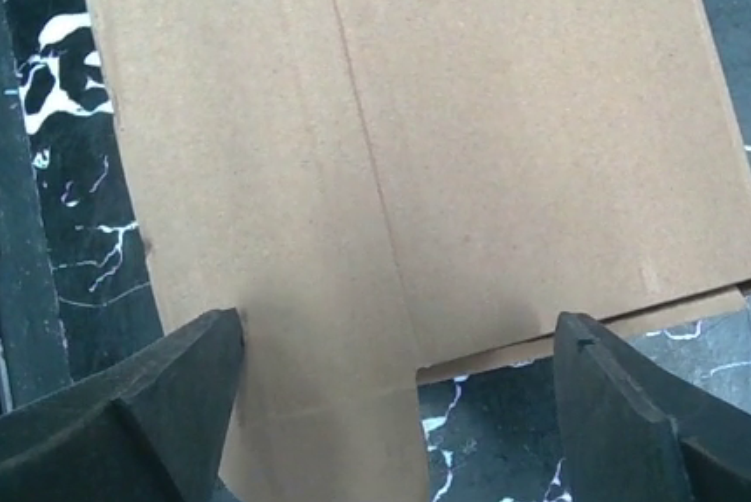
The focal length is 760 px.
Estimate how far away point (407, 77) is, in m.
0.168
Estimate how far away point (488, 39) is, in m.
0.172
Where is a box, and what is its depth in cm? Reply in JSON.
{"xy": [427, 130], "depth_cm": 16.8}
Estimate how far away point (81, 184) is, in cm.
26.4
